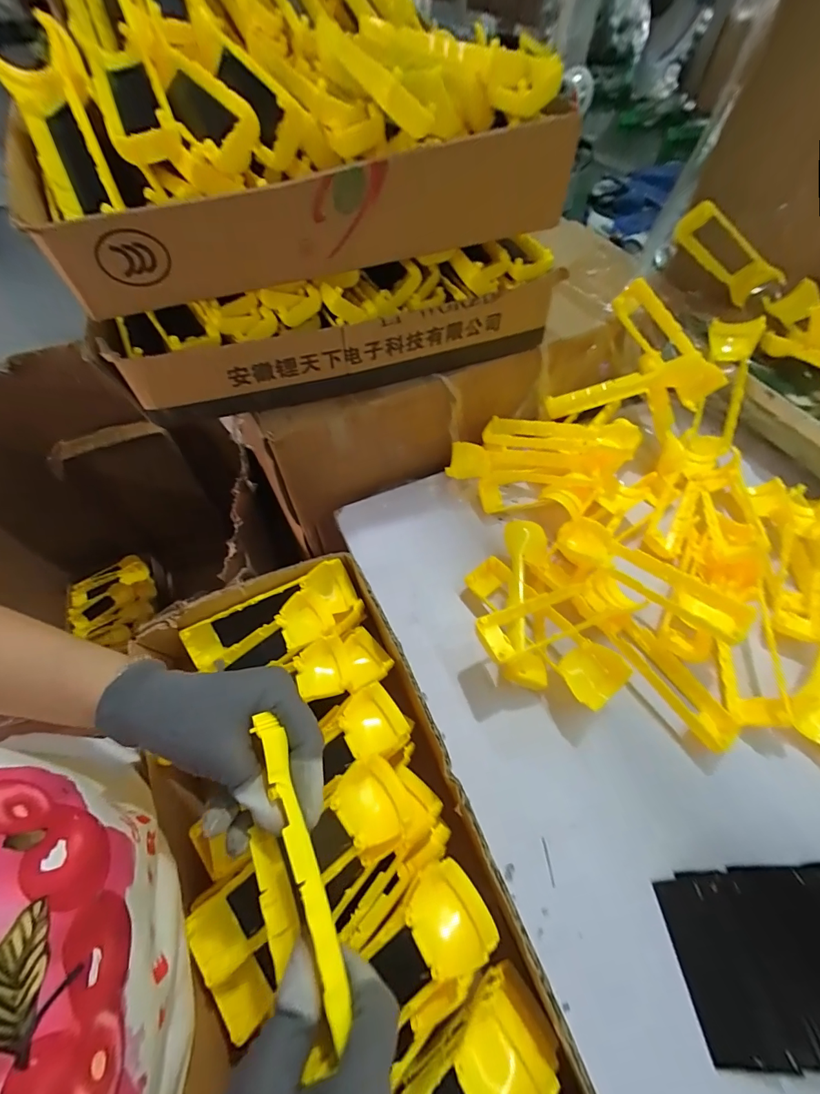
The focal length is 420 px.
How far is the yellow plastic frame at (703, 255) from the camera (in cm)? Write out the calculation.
Opposite edges: (684, 214), (760, 294)
Actual size ~ 13.9 cm
Apparent size = sqrt((760 - 684)**2 + (294 - 214)**2) = 110 px
Distance from the camera = focal length * actual size / apparent size = 420 * 13.9 / 110 = 53.1 cm
